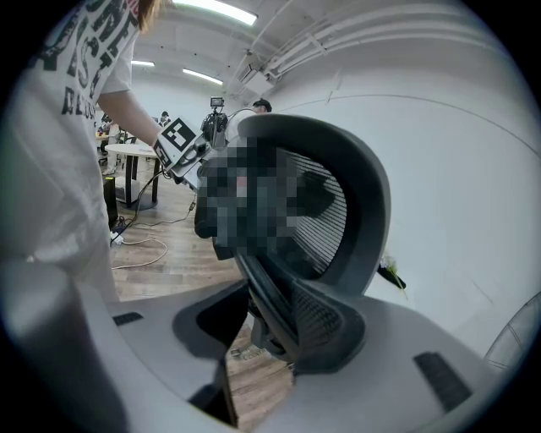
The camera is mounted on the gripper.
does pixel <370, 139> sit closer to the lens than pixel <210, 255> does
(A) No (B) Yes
B
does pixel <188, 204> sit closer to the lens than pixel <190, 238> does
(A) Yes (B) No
B
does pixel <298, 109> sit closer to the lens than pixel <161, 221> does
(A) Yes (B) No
B
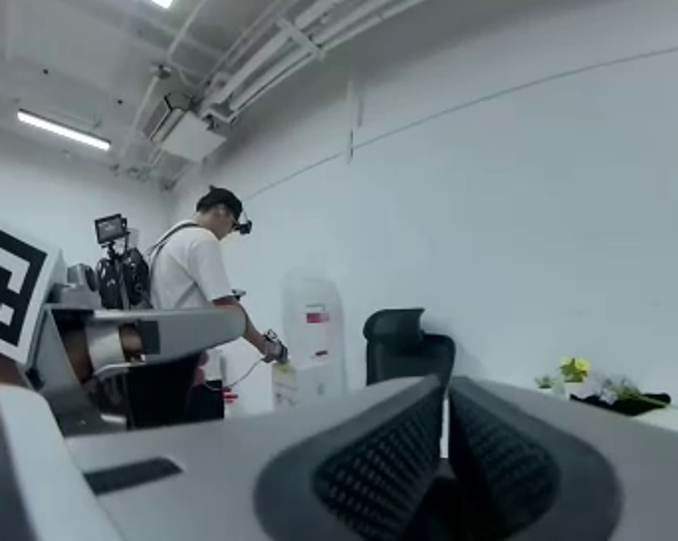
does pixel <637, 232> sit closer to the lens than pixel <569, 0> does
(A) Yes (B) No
A
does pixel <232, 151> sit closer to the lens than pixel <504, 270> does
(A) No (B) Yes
A
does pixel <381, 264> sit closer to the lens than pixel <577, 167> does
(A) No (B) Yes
A
